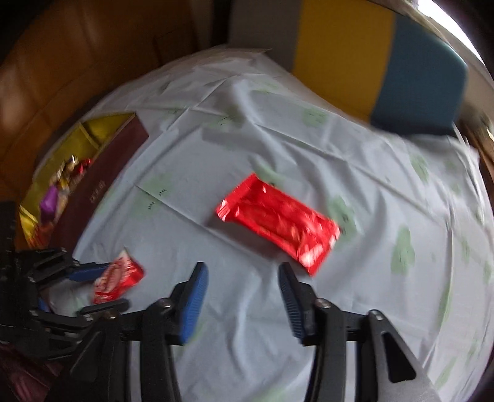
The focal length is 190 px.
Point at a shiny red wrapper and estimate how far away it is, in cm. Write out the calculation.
Pixel: (278, 223)
Opposite edges: (231, 191), (329, 253)
Span in the image = sqrt((329 - 231)^2 + (253 - 191)^2) = 116 px
True span: about 11.7 cm
Depth = focal length * true span / span in the image = 190 * 11.7 / 116 = 19.2 cm
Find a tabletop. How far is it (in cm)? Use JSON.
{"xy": [370, 278], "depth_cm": 15.6}
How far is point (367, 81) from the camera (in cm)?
47.7
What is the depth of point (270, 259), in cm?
17.5
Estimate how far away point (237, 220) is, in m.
0.18
